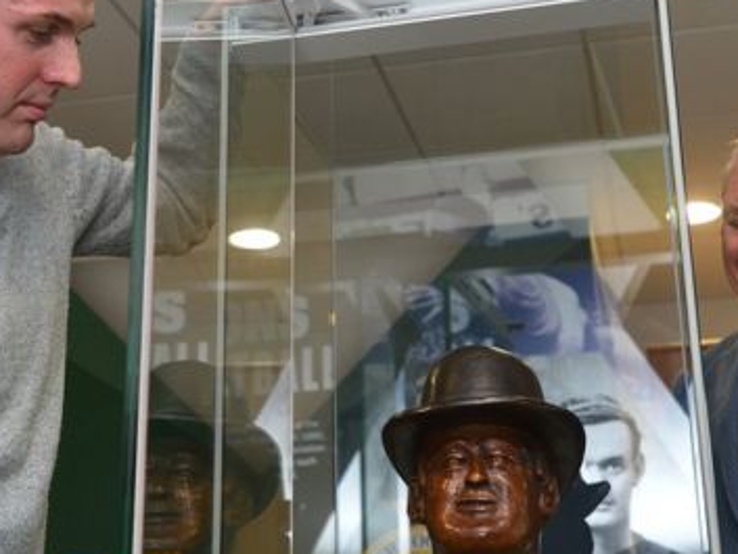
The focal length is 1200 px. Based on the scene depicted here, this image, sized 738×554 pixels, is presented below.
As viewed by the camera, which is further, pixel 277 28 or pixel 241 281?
pixel 277 28

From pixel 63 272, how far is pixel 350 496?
688 mm

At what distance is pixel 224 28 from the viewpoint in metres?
1.27

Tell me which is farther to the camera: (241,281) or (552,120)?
(552,120)

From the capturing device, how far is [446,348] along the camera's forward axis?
239cm

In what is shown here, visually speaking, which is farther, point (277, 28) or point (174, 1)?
point (277, 28)

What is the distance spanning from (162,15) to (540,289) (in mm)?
1537

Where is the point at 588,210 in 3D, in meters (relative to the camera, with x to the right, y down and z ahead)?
(0.39, -0.12, 2.13)

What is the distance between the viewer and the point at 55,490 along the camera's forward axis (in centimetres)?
422

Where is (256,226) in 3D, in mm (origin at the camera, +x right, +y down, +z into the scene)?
(-126, -56, 1335)

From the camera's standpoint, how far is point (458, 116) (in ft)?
6.08

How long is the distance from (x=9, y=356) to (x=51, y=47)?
33 cm

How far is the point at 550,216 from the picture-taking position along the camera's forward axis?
2.25 meters

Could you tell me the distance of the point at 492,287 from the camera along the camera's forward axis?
7.99ft

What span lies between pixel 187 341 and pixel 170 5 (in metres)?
0.28

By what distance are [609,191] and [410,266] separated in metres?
0.55

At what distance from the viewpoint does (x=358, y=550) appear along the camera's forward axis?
1913 mm

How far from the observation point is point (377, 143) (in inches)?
73.0

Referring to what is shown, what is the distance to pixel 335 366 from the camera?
71.7 inches

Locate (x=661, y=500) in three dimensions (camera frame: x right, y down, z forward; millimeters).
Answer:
(431, 329, 1759)

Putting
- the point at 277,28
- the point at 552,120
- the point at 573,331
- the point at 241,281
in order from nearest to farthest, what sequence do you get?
the point at 241,281 < the point at 277,28 < the point at 552,120 < the point at 573,331

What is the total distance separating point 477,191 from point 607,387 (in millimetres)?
430

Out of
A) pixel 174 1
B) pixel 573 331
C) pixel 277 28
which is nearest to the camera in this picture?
pixel 174 1
